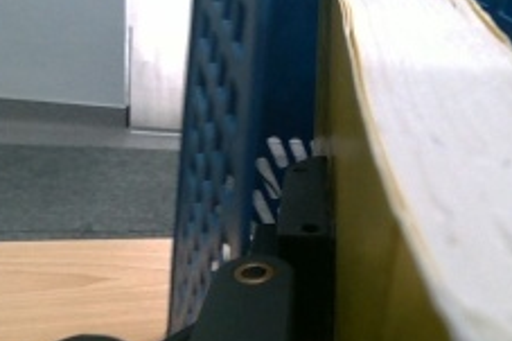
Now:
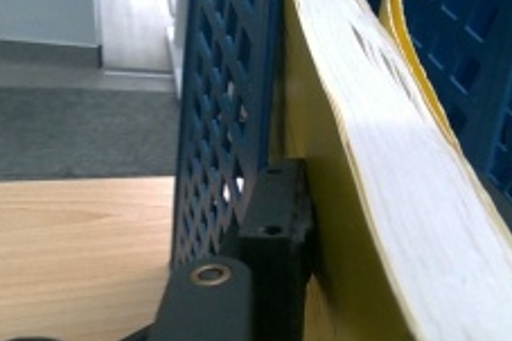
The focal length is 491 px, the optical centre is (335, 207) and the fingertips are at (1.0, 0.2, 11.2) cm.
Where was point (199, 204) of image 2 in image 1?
[197, 263]
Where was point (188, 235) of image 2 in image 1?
[181, 306]
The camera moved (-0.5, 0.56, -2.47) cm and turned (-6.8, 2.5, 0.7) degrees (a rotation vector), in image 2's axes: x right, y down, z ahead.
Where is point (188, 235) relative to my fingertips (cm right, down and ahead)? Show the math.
Same point in image 1: (181, 306)
Lens distortion: small
Corrected for the turn = (181, 306) rotated by (6.8, -2.5, -0.7) degrees = (161, 249)
Disparity in x = 161 - 188 = -27 px
Pixels from centre = 161 - 335 = -174 px
Depth = (focal length * move right - pixels from centre * move ahead) / disparity = (491 * (-0.5) - (-174) * (-2.47)) / (-27) = (-245.5 - 429.78) / (-27) = -675.28 / (-27) = 25.0 cm
Right of the camera = (x - centre x) * depth / focal length = (188 - 335) * 25.0 / 491 = -7.5 cm
Down from the camera = (y - centre y) * depth / focal length = (235 - 207) * 25.0 / 491 = 1.4 cm
From the fingertips = (right, down, depth) - fingertips = (-7.5, 1.4, 25.0) - (1.0, 0.2, 11.2) = (-8.5, 1.2, 13.8) cm
Between the fingers? no
